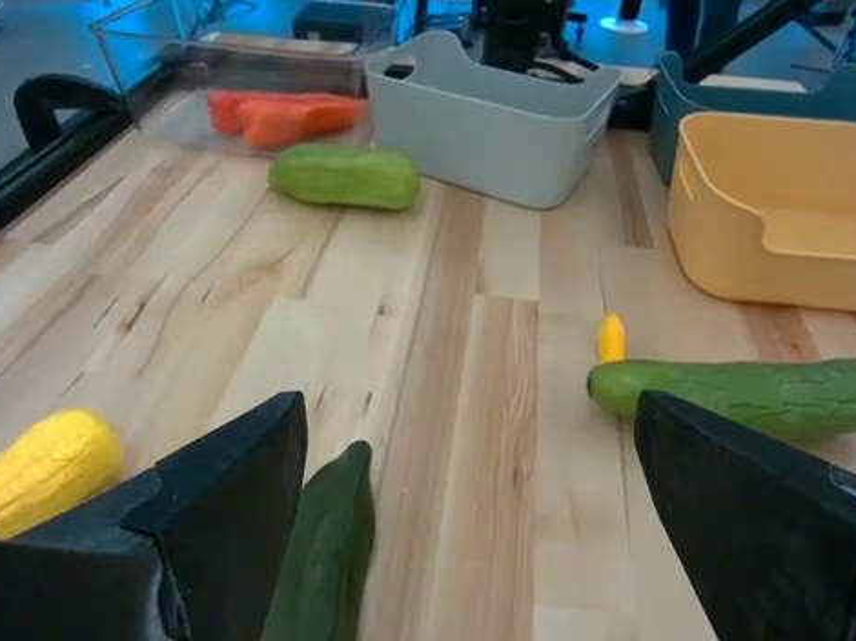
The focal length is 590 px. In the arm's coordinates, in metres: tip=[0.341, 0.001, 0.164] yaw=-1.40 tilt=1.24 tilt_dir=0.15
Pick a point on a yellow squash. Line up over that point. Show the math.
Yellow squash: pixel (61, 461)
Spot straight below the gripper: below the picture
Error right in the picture ≈ -0.160 m
Error up in the picture ≈ 0.086 m
Picture right, in the arm's axes = (cos(yaw), sin(yaw)) = (cos(-1.40), sin(-1.40)) = (0.170, -0.985)
Picture up, in the arm's axes = (-sin(yaw), cos(yaw)) = (0.985, 0.170)
Move = error right × picture right + error up × picture up = -0.160 × (0.170, -0.985) + 0.086 × (0.985, 0.170) = (0.058, 0.172) m
Goal = tip + move = (0.341, 0.001) + (0.058, 0.172) = (0.399, 0.173) m
Length of the move = √(0.058² + 0.172²) = 0.182 m
Already lined up (within 0.02 m)? 0.182 ≥ 0.02, so no
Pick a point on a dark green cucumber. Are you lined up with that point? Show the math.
Dark green cucumber: pixel (332, 538)
Spot straight below the gripper: below the picture
Error right in the picture ≈ -0.039 m
Error up in the picture ≈ 0.058 m
Picture right, in the arm's axes = (cos(yaw), sin(yaw)) = (cos(-1.40), sin(-1.40)) = (0.170, -0.985)
Picture up, in the arm's axes = (-sin(yaw), cos(yaw)) = (0.985, 0.170)
Move = error right × picture right + error up × picture up = -0.039 × (0.170, -0.985) + 0.058 × (0.985, 0.170) = (0.051, 0.048) m
Goal = tip + move = (0.341, 0.001) + (0.051, 0.048) = (0.392, 0.049) m
Length of the move = √(0.051² + 0.048²) = 0.070 m
Lined up (within 0.02 m)? 0.070 ≥ 0.02, so no
